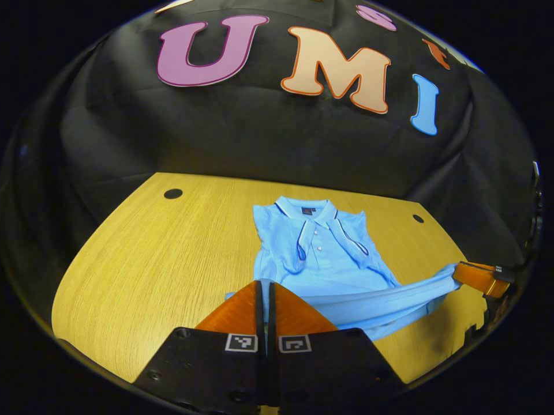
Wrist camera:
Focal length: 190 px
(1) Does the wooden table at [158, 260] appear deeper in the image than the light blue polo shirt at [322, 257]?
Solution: no
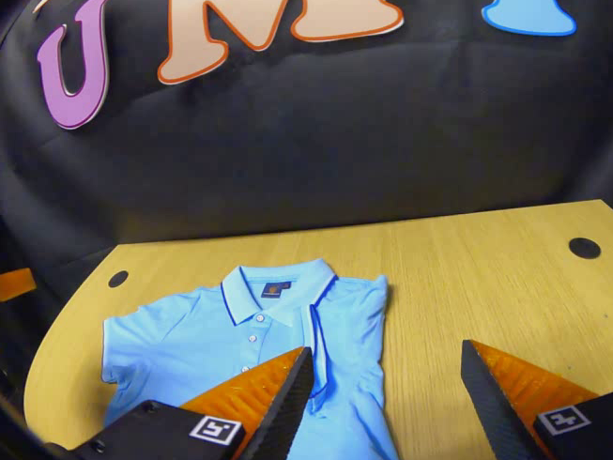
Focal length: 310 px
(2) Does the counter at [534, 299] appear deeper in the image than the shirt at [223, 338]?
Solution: no
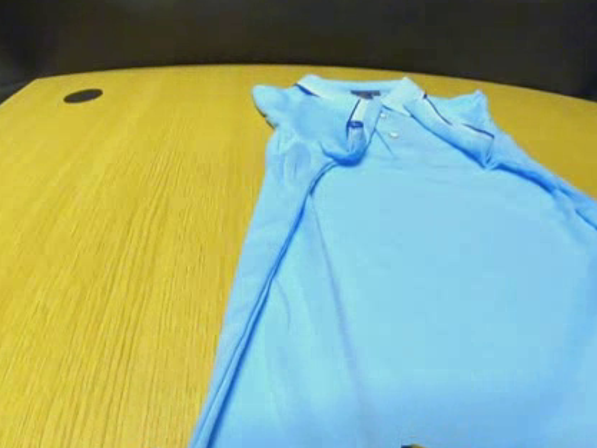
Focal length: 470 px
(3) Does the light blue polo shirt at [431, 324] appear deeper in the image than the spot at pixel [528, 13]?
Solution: no
